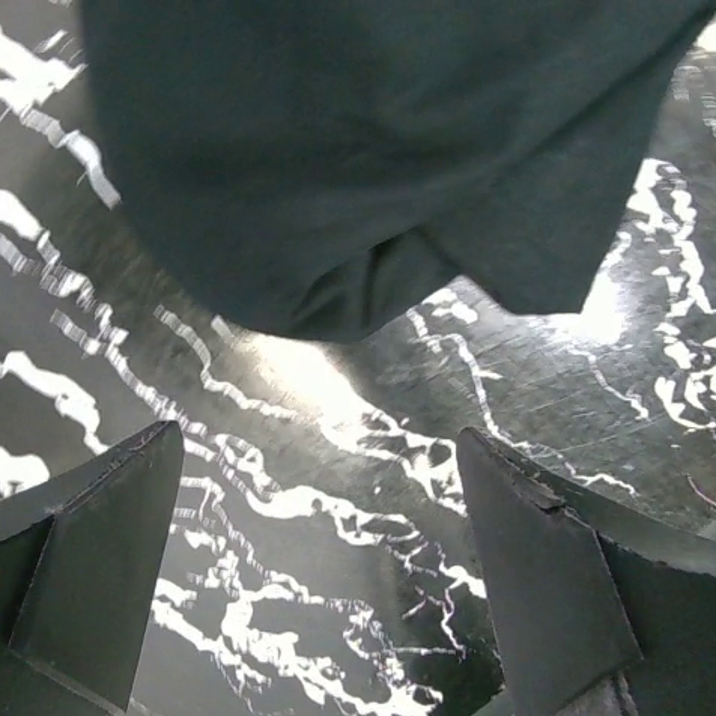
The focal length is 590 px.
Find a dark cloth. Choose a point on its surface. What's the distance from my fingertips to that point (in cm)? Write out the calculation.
Where the fingertips would meet: at (319, 442), depth ≈ 14.9 cm
Dark cloth: at (319, 158), depth ≈ 20.9 cm
Forward = object depth - fingertip depth = 20.9 - 14.9 = 6.0 cm
Right of the fingertips ≈ -0.1 cm
Down from the fingertips ≈ -9.4 cm
Straight-line distance = √(forward² + right² + down²) = √(6.0² + (-0.1)² + (-9.4)²) = 11.2 cm
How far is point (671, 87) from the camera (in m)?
0.24
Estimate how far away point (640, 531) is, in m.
0.08
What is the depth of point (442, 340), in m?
0.28
